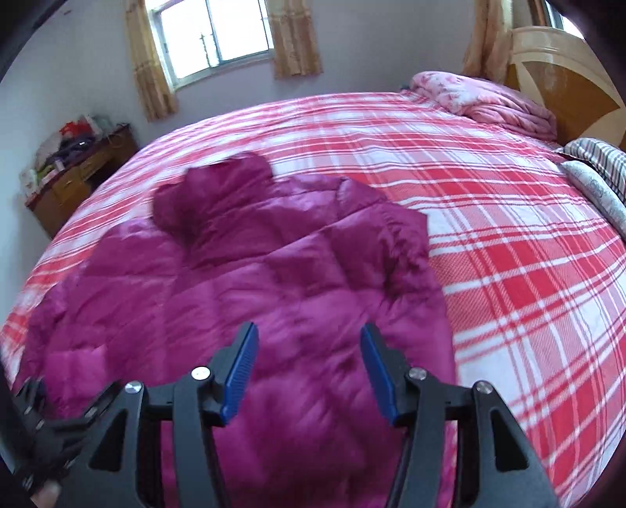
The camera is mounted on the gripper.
Do you think the point at (437, 357) or the point at (387, 177) is closer to the camera?
Answer: the point at (437, 357)
depth of the point at (150, 193)
Give it in meters.
Answer: ~0.403 metres
Tell me the distance between the camera and the point at (367, 83). Give it in meters.
Answer: ~1.435 metres
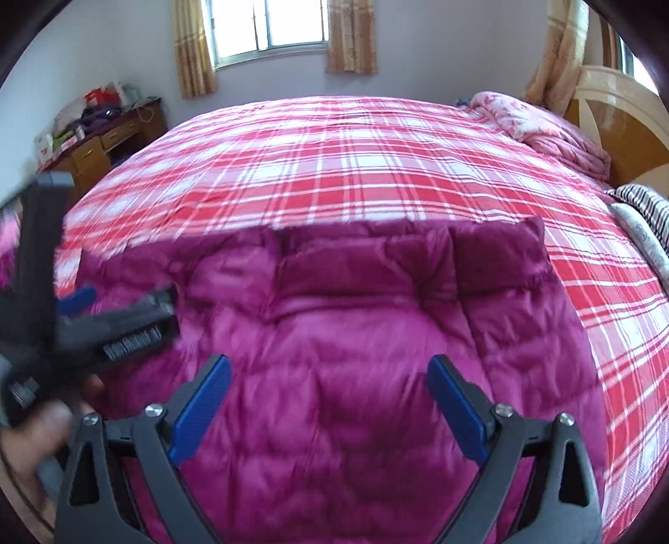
Do you think the point at (459, 247) or the point at (469, 450) is closer to the camera?
Answer: the point at (469, 450)
depth of the point at (396, 496)
Give it in meters.
Answer: ~0.083 metres
Tell me the distance between the camera and the point at (425, 286). Give it in meters.
Answer: ~0.148 metres
